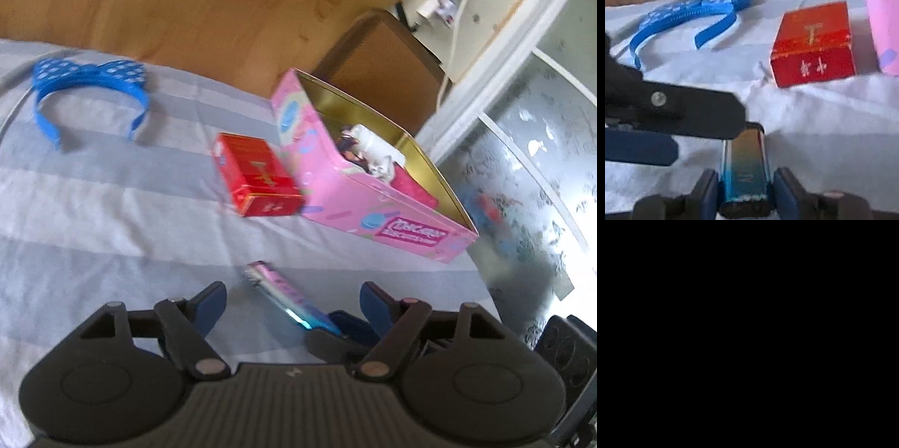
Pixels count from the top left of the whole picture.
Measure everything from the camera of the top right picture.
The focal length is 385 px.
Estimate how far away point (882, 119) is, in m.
0.20
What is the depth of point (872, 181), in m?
0.17
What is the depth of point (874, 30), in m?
0.23
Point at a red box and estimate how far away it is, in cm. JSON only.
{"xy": [813, 44], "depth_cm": 25.4}
